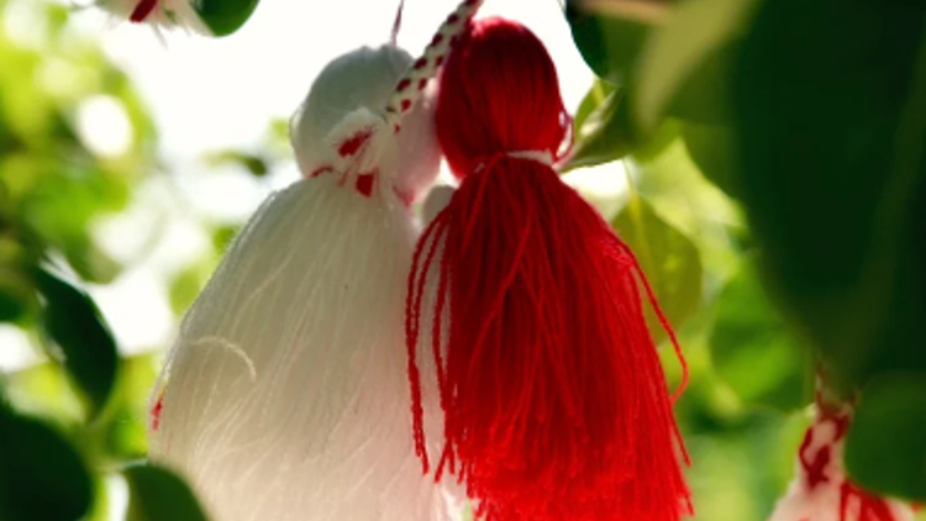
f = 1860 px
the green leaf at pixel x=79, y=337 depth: 12.5 inches
